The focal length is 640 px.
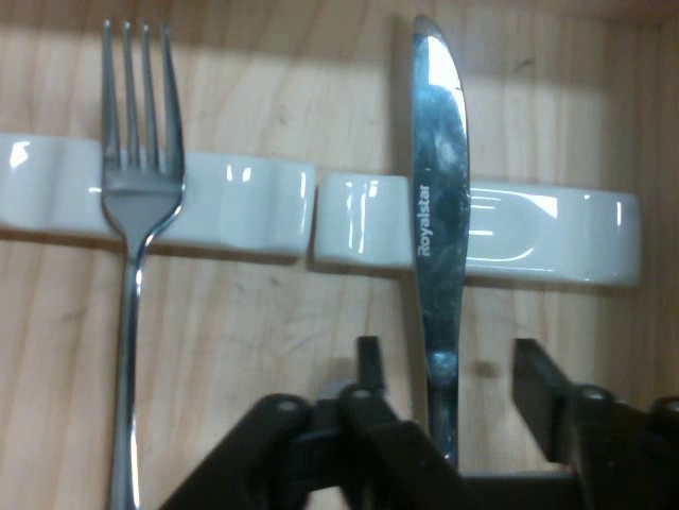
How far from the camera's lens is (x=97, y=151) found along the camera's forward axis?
0.225m

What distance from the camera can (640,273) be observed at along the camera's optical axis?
236 millimetres

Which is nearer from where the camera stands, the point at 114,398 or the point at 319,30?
the point at 114,398

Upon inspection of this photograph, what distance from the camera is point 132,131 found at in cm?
22.4

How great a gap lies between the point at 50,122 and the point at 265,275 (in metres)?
0.097

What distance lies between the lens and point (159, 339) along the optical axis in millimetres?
223

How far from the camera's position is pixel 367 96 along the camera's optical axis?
244 mm

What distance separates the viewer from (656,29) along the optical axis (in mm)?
253

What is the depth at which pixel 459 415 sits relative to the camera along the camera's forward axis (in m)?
0.224

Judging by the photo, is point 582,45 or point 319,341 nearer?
point 319,341

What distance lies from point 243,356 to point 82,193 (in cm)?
7.8

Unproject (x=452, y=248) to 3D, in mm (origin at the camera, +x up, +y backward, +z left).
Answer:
(2, -223, -39)

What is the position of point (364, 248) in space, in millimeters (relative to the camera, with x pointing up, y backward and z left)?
(2, -226, -9)

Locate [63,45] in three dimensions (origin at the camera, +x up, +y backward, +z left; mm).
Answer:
(78, -242, 103)

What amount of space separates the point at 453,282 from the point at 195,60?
127 millimetres

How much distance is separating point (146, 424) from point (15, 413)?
1.72 inches

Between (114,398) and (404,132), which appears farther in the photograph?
(404,132)

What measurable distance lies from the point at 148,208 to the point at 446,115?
11.0cm

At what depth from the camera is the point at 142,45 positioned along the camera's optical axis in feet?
0.775

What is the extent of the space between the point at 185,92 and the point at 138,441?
4.95 inches

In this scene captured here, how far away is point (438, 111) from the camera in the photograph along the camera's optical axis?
232 mm
